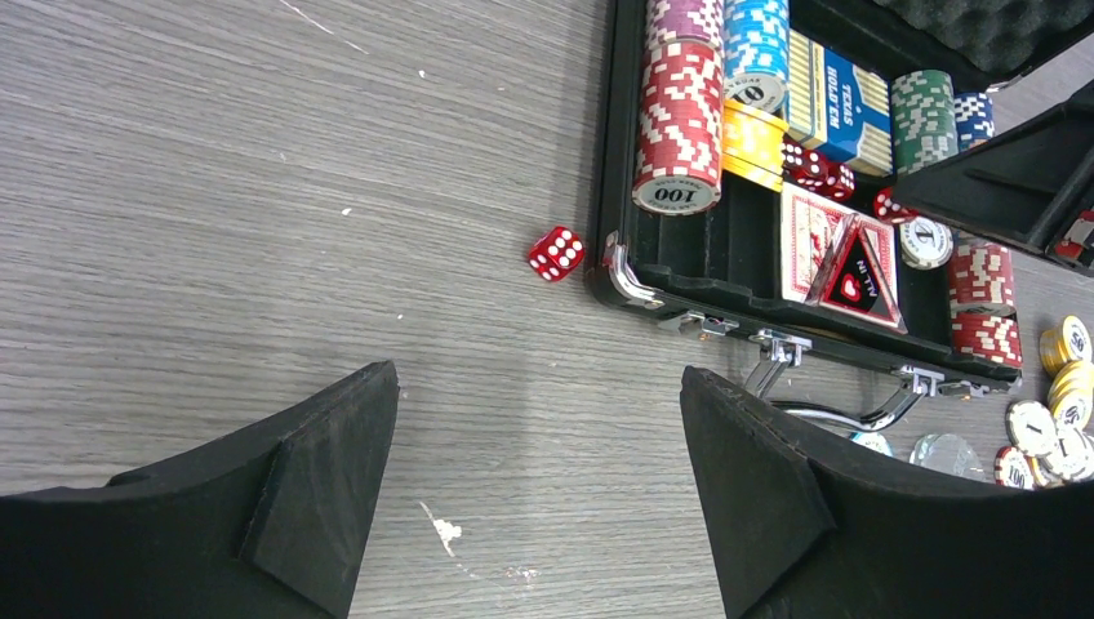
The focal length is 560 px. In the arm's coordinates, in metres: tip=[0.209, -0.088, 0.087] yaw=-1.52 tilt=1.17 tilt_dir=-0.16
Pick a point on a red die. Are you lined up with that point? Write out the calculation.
Red die: pixel (556, 254)
Spot straight below the gripper: (449, 403)
Offset right in the image: about 0.038 m
Offset up in the image: about 0.060 m
Image right, in the arm's axes = (cos(yaw), sin(yaw)) = (cos(-1.52), sin(-1.52)) = (0.051, -0.999)
Image up, in the arm's axes = (-sin(yaw), cos(yaw)) = (0.999, 0.051)
Move = offset right * image right + offset up * image up = 0.038 * (0.051, -0.999) + 0.060 * (0.999, 0.051) = (0.062, -0.035) m
Goal = tip + move = (0.209, -0.088) + (0.062, -0.035) = (0.271, -0.123) m
Distance to move = sqrt(0.062^2 + (-0.035)^2) = 0.071 m
Lined up (within 0.02 m)? 0.071 >= 0.02, so no
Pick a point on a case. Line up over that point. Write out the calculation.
Case: pixel (685, 280)
Spot straight below the gripper: (449, 403)
Offset right in the image: about 0.090 m
Offset up in the image: about 0.052 m
Image right, in the arm's axes = (cos(yaw), sin(yaw)) = (cos(-1.52), sin(-1.52)) = (0.051, -0.999)
Image up, in the arm's axes = (-sin(yaw), cos(yaw)) = (0.999, 0.051)
Move = offset right * image right + offset up * image up = 0.090 * (0.051, -0.999) + 0.052 * (0.999, 0.051) = (0.057, -0.087) m
Goal = tip + move = (0.209, -0.088) + (0.057, -0.087) = (0.266, -0.175) m
Distance to move = sqrt(0.057^2 + (-0.087)^2) = 0.104 m
Lined up before moving (within 0.02 m)? 0.104 >= 0.02, so no
